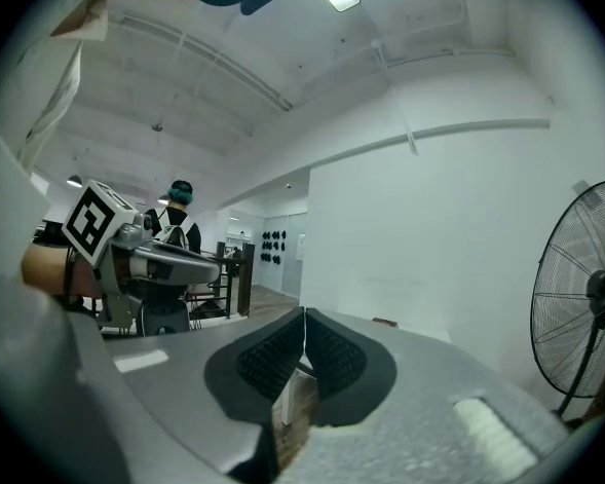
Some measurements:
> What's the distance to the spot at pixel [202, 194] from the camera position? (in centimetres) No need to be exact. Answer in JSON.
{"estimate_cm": 438}
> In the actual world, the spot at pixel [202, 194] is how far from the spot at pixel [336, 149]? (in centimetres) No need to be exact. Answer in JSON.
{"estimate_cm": 474}
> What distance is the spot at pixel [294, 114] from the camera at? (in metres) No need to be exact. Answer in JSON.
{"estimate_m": 1.79}
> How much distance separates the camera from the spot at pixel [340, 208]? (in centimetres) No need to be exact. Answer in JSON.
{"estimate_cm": 125}
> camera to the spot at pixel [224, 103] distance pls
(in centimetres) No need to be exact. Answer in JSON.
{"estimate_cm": 191}
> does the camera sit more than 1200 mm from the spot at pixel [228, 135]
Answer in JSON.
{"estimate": true}
